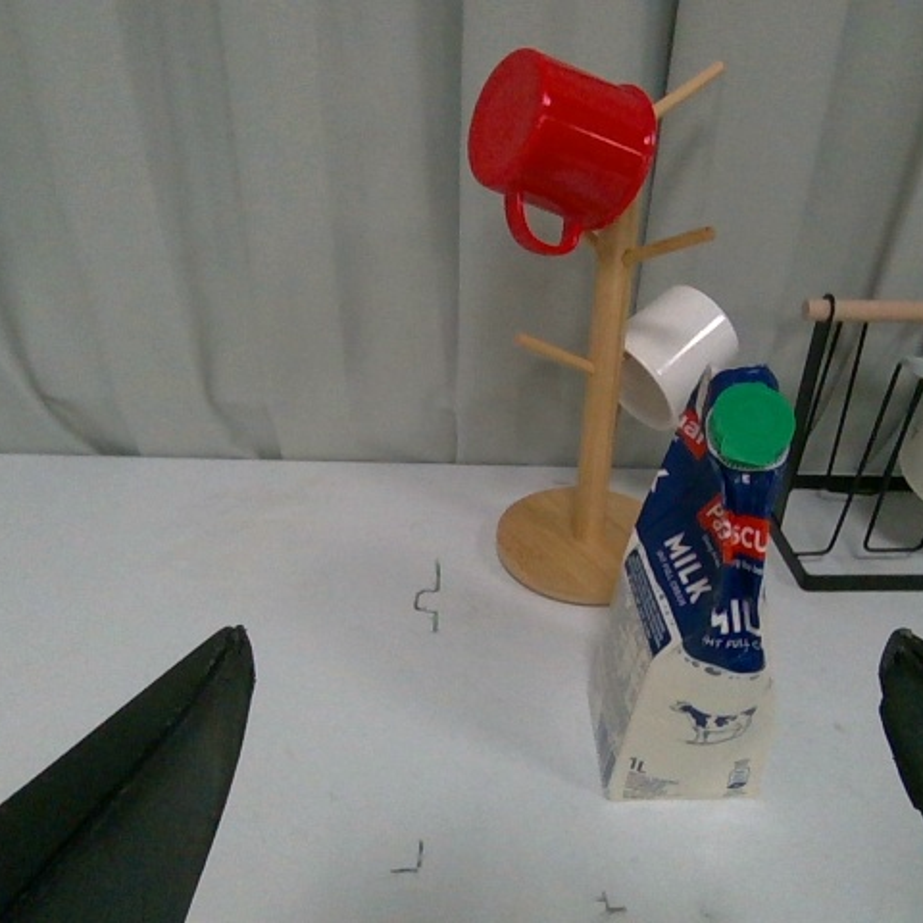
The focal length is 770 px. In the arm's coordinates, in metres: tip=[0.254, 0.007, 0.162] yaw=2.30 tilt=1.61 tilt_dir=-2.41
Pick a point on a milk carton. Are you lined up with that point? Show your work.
Milk carton: pixel (681, 683)
Going straight down, the gripper lands: below the image
Gap right in the image ≈ 0.080 m
Gap up in the image ≈ 0.160 m
Image right, in the arm's axes = (cos(yaw), sin(yaw)) = (cos(2.30), sin(2.30)) = (-0.666, 0.746)
Image up, in the arm's axes = (-sin(yaw), cos(yaw)) = (-0.746, -0.666)
Move = gap right · image right + gap up · image up = 0.080 · (-0.666, 0.746) + 0.160 · (-0.746, -0.666) = (-0.173, -0.047) m
Target = tip + move = (0.254, 0.007) + (-0.173, -0.047) = (0.081, -0.040) m
Length of the move = √((-0.173)² + (-0.047)²) = 0.179 m
Lined up (within 0.02 m)? 0.179 ≥ 0.02, so no
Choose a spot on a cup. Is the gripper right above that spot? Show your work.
Cup: pixel (562, 139)
Going straight down, the gripper lands: below the image
Gap right in the image ≈ 0.028 m
Gap up in the image ≈ 0.304 m
Image right, in the arm's axes = (cos(yaw), sin(yaw)) = (cos(2.30), sin(2.30)) = (-0.666, 0.746)
Image up, in the arm's axes = (-sin(yaw), cos(yaw)) = (-0.746, -0.666)
Move = gap right · image right + gap up · image up = 0.028 · (-0.666, 0.746) + 0.304 · (-0.746, -0.666) = (-0.245, -0.182) m
Target = tip + move = (0.254, 0.007) + (-0.245, -0.182) = (0.009, -0.175) m
Length of the move = √((-0.245)² + (-0.182)²) = 0.305 m
Lined up (within 0.02 m)? 0.305 ≥ 0.02, so no
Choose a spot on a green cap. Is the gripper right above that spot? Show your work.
Green cap: pixel (748, 418)
Going straight down, the gripper lands: below the image
Gap right in the image ≈ 0.091 m
Gap up in the image ≈ 0.178 m
Image right, in the arm's axes = (cos(yaw), sin(yaw)) = (cos(2.30), sin(2.30)) = (-0.666, 0.746)
Image up, in the arm's axes = (-sin(yaw), cos(yaw)) = (-0.746, -0.666)
Move = gap right · image right + gap up · image up = 0.091 · (-0.666, 0.746) + 0.178 · (-0.746, -0.666) = (-0.193, -0.051) m
Target = tip + move = (0.254, 0.007) + (-0.193, -0.051) = (0.061, -0.044) m
Length of the move = √((-0.193)² + (-0.051)²) = 0.200 m
Lined up (within 0.02 m)? 0.200 ≥ 0.02, so no
